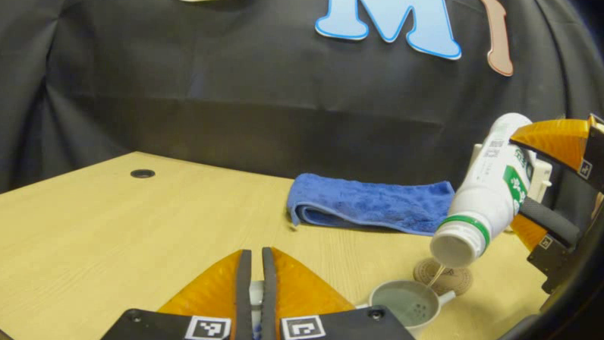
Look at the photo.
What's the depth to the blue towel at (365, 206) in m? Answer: 0.454
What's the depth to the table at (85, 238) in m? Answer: 0.224
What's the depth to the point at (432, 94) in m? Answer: 0.584
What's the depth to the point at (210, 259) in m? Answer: 0.277
